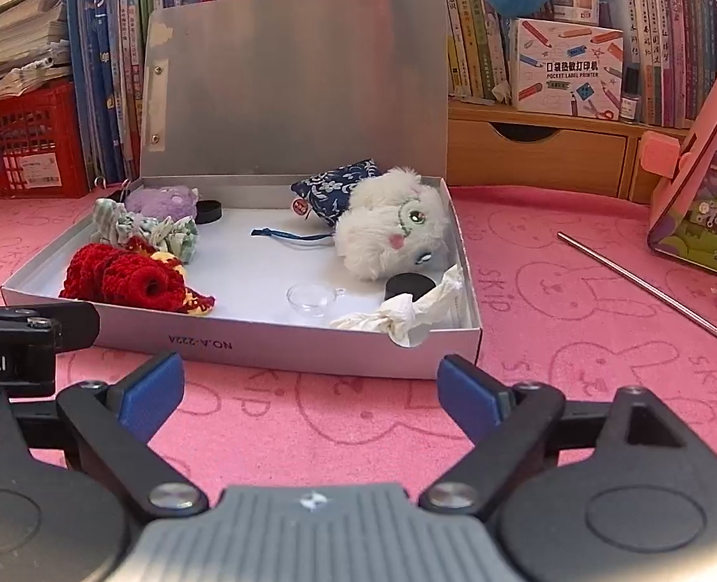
is the spot at <469, 14> further away than 80 cm from cam
(Y/N)
N
Could you work out the distance between the spot at <308, 39> and the spot at <469, 14>?
18.0 cm
Could you check if the spot at <273, 110> is closer to the camera than 87 cm? (Y/N)
Y
which one is more distant the spot at <292, 455> or the spot at <308, 39>
the spot at <308, 39>
Given the spot at <204, 367> and the spot at <512, 214>, return the one farther from the camera.
the spot at <512, 214>
In this photo, does the spot at <710, 169> lie less than 20 cm from the point the shot was taken from? (Y/N)
N
What's the as-the-crow-flies distance from the spot at <512, 214> to the spot at <292, 455>?
32.5 cm
The spot at <273, 110> to the spot at <204, 367>, how far?
28.0 cm
